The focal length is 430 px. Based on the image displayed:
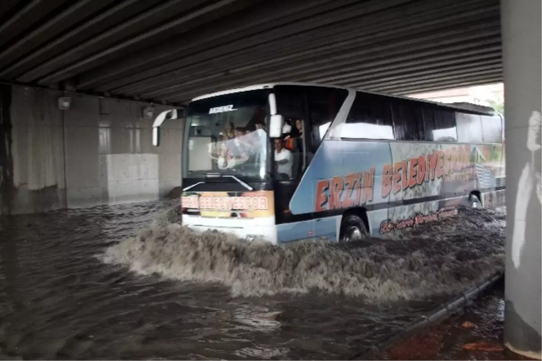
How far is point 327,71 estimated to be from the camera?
1638 centimetres

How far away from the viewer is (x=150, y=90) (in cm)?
1950

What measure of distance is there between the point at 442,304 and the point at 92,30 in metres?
10.6

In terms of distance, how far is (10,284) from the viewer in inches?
269

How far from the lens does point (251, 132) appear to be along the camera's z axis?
290 inches

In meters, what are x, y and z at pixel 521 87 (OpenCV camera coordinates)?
(2.28, -0.84, 3.89)

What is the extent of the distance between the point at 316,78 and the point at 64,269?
1249 centimetres

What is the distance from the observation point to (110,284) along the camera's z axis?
6.76 m

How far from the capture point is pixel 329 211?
791 centimetres

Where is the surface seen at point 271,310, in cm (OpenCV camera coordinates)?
(0, 167, 551)

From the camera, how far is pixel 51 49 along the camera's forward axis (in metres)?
12.8

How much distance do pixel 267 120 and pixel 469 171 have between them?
7788 millimetres

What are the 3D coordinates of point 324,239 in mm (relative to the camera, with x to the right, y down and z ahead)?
(967, 1069, 7746)

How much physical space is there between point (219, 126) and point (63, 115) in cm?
1236

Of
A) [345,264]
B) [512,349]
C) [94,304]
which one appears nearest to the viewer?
[512,349]

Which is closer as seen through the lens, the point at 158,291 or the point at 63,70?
the point at 158,291

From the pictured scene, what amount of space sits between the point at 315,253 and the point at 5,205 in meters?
13.7

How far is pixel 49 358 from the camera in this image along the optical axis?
4.15 m

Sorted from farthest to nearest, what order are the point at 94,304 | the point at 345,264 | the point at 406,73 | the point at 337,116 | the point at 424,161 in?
the point at 406,73, the point at 424,161, the point at 337,116, the point at 345,264, the point at 94,304

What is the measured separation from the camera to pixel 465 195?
1223 cm

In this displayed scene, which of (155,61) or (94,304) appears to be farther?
(155,61)

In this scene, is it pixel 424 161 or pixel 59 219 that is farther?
pixel 59 219

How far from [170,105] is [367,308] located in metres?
19.1
